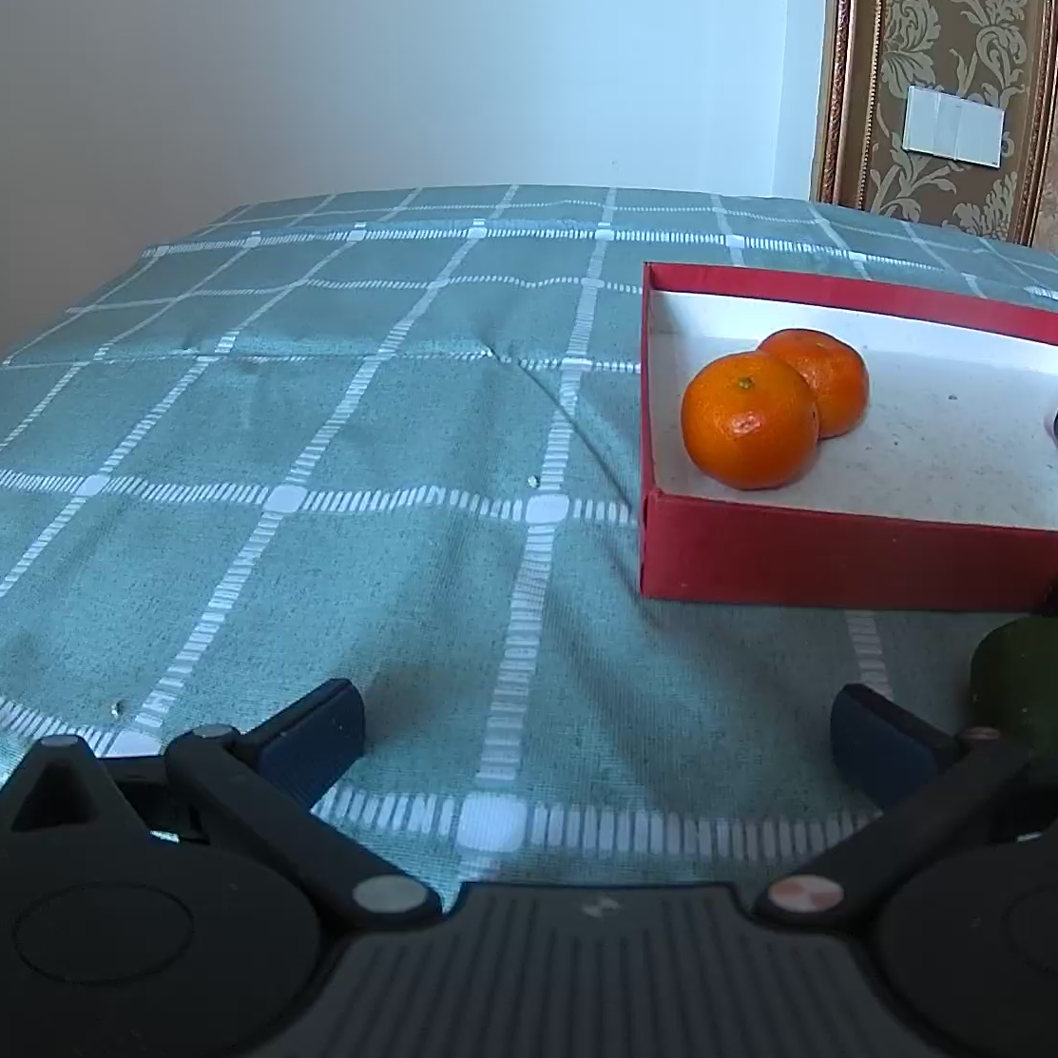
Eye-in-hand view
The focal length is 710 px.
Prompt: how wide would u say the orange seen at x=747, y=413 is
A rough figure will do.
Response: About 0.04 m.

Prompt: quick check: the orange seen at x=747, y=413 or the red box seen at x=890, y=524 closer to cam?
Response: The red box.

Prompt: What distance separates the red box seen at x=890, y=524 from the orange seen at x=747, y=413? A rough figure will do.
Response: About 0.06 m.

